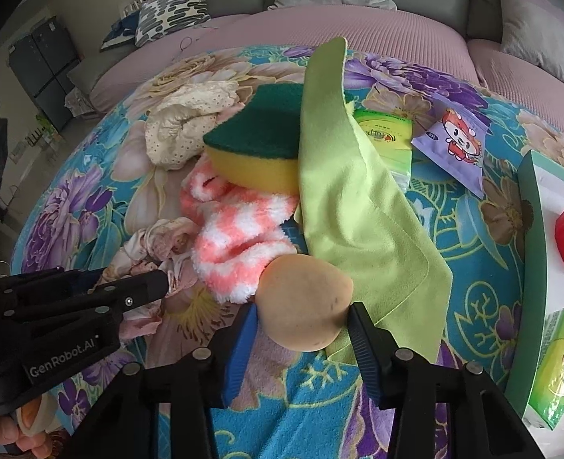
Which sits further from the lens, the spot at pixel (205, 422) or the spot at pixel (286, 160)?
The spot at pixel (286, 160) is further away.

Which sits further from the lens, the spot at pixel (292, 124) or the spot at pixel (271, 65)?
The spot at pixel (271, 65) is further away.

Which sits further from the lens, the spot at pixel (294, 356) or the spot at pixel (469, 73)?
The spot at pixel (469, 73) is further away.

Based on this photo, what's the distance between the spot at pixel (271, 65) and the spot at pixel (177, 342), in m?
Roughly 0.326 meters.

